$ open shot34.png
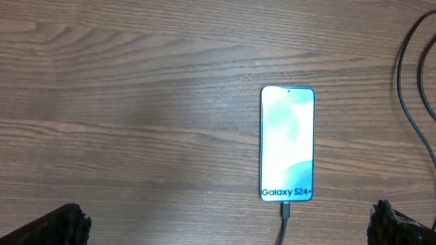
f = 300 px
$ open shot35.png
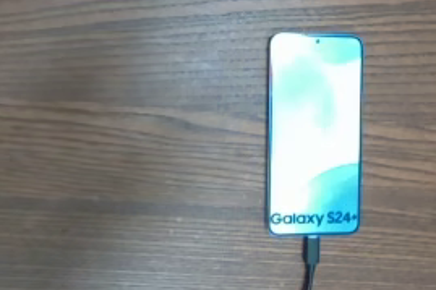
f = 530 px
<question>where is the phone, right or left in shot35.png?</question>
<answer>right</answer>
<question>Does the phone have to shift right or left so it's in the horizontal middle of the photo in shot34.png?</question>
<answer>left</answer>
